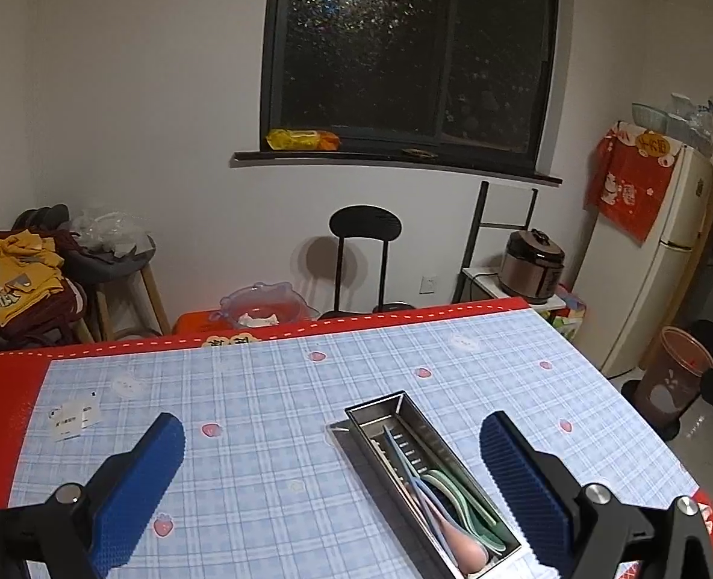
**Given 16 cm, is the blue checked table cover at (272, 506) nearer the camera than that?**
No.

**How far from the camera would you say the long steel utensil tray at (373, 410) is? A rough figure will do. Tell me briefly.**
Maybe 50 cm.

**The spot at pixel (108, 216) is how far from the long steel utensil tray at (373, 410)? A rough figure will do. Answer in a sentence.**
It's about 95 cm.

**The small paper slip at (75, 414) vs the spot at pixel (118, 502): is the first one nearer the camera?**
No.

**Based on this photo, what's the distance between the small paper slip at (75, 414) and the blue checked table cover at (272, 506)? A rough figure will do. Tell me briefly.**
About 33 cm, straight-line.

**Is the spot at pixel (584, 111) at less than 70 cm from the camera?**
No.

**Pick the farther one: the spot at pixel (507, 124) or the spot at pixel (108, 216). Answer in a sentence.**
The spot at pixel (507, 124) is more distant.

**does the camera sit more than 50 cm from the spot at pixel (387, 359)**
Yes.

